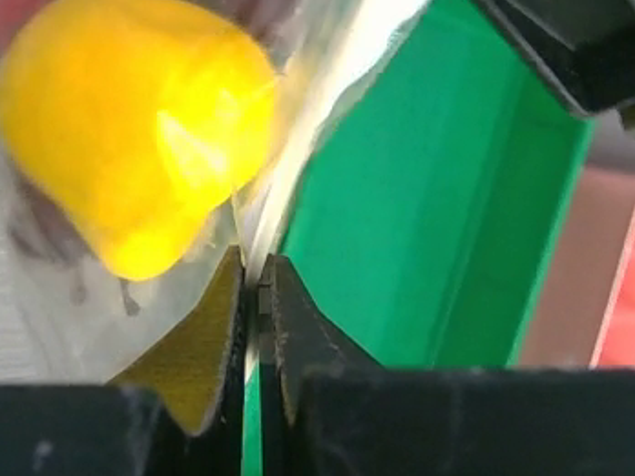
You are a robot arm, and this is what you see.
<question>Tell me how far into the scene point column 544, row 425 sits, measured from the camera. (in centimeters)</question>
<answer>about 3.5 cm</answer>
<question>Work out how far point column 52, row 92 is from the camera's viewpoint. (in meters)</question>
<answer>about 0.188 m</answer>
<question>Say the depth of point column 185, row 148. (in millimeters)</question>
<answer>about 183 mm</answer>
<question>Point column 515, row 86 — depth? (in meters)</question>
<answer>about 0.536 m</answer>
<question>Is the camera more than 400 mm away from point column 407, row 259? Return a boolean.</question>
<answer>true</answer>
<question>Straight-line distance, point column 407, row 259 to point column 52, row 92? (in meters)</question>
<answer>about 0.367 m</answer>
